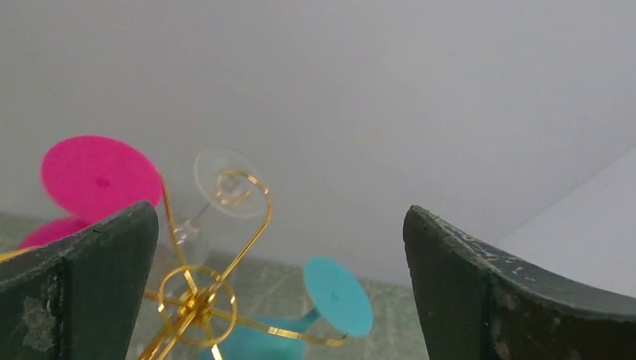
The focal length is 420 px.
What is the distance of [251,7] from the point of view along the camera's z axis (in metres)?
0.439

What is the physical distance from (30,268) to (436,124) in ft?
1.985

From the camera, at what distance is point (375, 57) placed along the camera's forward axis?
1.718 ft

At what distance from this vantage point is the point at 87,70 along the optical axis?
449 millimetres

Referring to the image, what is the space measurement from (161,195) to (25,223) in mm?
411

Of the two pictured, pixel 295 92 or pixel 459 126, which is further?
pixel 459 126

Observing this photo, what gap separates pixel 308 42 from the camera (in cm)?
48.8

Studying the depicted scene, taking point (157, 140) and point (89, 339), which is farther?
point (157, 140)

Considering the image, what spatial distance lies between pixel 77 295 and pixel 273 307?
2.181 ft

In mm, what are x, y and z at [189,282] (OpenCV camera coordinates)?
(-90, 72, 294)

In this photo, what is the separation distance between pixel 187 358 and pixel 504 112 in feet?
1.914

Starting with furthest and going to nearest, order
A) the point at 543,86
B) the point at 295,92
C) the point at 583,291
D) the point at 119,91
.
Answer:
1. the point at 543,86
2. the point at 295,92
3. the point at 119,91
4. the point at 583,291

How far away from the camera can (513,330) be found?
0.253 ft

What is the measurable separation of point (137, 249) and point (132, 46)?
38.3 centimetres

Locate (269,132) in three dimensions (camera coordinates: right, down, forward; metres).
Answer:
(-0.067, -0.066, 0.576)

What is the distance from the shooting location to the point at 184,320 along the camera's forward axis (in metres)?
0.274

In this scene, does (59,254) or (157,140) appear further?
(157,140)

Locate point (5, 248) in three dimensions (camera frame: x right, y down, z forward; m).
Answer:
(-0.409, 0.090, 0.529)

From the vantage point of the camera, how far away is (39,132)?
0.493 m

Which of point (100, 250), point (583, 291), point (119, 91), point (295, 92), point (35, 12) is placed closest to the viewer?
point (583, 291)

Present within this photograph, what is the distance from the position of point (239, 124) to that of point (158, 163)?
129 mm

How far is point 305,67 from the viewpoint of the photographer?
20.17 inches

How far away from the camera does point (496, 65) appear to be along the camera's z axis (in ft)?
1.884
